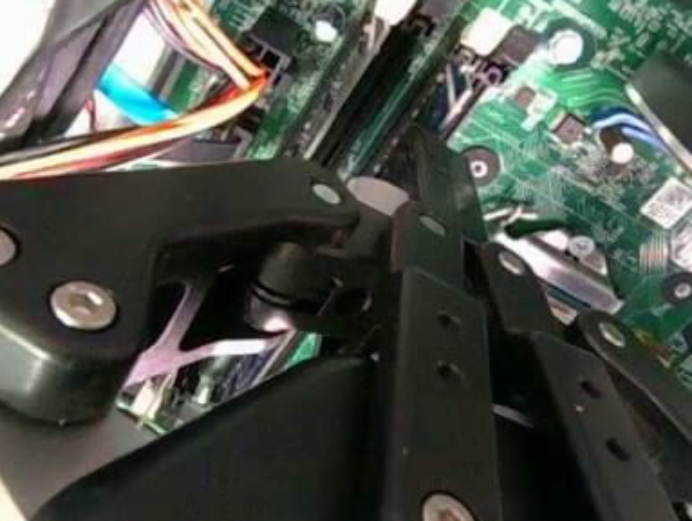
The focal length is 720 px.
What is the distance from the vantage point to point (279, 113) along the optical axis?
0.610 ft

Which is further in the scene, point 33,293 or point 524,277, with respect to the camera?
point 524,277

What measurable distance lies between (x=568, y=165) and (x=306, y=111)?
7.2 centimetres

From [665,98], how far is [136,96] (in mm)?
105

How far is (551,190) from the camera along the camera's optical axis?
0.195 metres

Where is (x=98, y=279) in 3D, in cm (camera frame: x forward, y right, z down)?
(8.0, -2.7, 0.2)

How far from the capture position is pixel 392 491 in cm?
6.7

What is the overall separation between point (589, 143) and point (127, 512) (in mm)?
159

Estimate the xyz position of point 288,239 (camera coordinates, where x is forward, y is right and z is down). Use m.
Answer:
(0.112, -0.009, -0.003)

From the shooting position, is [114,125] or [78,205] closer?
[78,205]

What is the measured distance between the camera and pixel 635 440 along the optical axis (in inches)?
3.60

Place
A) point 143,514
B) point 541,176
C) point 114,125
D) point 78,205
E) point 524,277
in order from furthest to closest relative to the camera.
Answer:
point 541,176 → point 114,125 → point 524,277 → point 78,205 → point 143,514

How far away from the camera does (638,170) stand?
190 millimetres

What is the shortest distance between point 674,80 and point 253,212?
8.6cm

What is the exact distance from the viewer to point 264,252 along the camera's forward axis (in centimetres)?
11.1

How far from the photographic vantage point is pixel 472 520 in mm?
68

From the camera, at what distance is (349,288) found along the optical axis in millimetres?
117

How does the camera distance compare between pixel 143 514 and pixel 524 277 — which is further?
pixel 524 277

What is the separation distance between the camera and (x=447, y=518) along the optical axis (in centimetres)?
6.7

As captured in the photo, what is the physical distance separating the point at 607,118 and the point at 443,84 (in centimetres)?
4.0

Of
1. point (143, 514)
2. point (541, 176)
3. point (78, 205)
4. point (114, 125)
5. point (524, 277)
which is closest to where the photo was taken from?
point (143, 514)

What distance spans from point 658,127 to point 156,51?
122 millimetres

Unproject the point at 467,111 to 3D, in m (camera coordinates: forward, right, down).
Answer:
(0.178, 0.031, -0.038)
